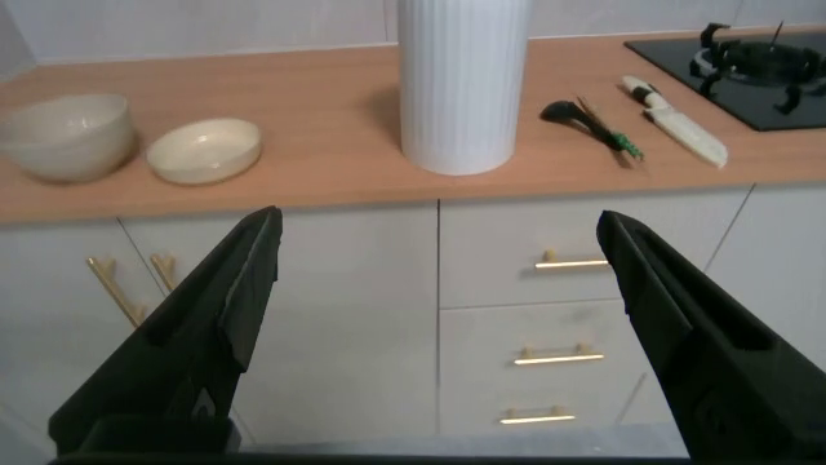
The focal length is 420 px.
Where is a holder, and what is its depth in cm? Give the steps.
Position in the image: (461, 84)
Opposite edges: (400, 87), (522, 87)
Apparent size = 522 - 400 = 122 px
Real size ~ 12.6 cm
Depth = focal length * real size / apparent size = 420 * 12.6 / 122 = 43.4 cm
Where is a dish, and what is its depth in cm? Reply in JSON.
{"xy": [204, 149], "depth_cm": 52.5}
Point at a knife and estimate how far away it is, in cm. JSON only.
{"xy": [671, 120], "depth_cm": 53.9}
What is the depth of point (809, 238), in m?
0.549
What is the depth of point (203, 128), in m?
0.533
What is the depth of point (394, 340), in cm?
63.7
